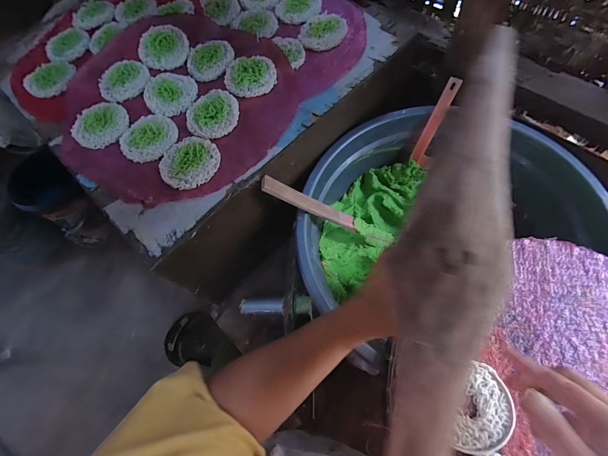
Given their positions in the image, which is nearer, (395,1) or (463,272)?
(463,272)

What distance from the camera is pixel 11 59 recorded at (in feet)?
1.715

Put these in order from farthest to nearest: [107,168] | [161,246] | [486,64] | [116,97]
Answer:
[116,97], [107,168], [161,246], [486,64]

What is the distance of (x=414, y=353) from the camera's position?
0.544 ft

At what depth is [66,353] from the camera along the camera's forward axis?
4.310 feet

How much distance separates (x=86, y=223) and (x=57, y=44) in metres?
1.016

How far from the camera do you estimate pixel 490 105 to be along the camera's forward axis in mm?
198

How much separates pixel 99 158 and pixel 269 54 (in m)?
0.290

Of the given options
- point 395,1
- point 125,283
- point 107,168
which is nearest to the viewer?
point 107,168

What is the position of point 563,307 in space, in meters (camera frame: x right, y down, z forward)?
(0.298, 0.092, 0.351)

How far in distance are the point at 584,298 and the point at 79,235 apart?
66.81 inches

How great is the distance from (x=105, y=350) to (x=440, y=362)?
60.43 inches

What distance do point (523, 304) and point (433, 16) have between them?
23.67 inches

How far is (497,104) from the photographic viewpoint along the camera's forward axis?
19.8 cm

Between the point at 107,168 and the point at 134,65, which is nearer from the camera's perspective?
the point at 107,168

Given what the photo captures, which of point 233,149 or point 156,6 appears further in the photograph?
point 156,6

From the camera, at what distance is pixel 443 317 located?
166 mm

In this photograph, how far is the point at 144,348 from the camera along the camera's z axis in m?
1.334

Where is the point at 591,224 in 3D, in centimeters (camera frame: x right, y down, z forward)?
(39.0, -0.4, 41.4)

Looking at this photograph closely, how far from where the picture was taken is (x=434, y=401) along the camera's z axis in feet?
0.519

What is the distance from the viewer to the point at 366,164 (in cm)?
55.3

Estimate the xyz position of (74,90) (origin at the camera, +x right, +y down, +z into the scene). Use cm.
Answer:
(-34.3, -20.7, 45.7)

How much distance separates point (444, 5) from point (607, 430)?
28.01 inches
